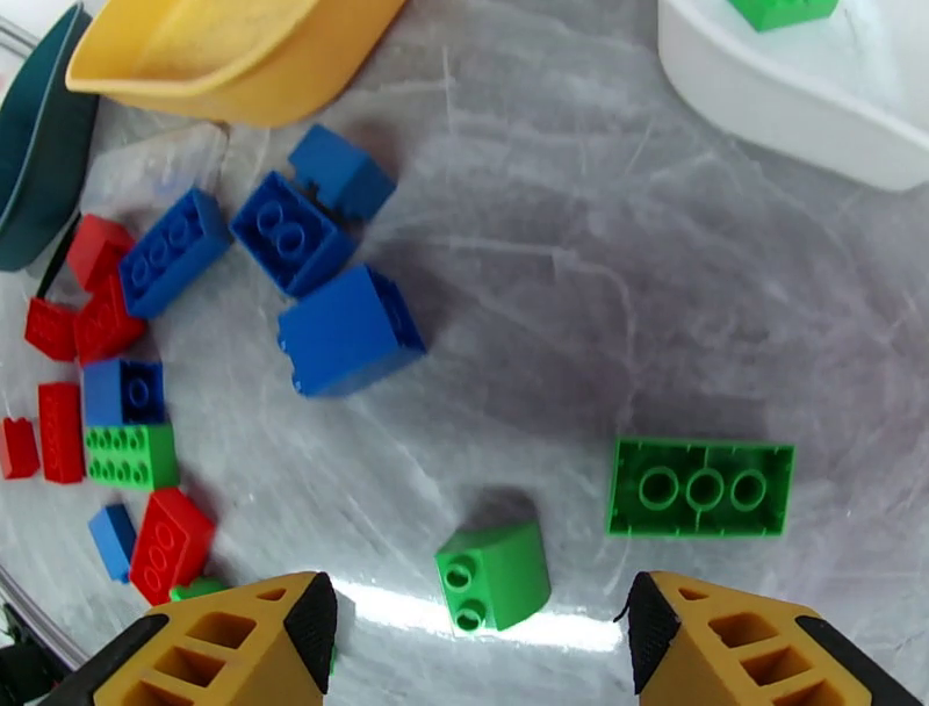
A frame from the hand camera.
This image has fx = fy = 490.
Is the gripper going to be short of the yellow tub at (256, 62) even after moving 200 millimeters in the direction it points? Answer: nope
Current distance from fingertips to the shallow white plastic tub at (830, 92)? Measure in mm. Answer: 163
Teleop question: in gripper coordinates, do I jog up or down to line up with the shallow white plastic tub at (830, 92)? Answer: up
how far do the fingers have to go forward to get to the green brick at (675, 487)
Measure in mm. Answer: 50
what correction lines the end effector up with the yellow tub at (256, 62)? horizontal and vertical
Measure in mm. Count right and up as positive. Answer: (-82, 116)
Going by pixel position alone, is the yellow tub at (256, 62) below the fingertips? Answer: nope
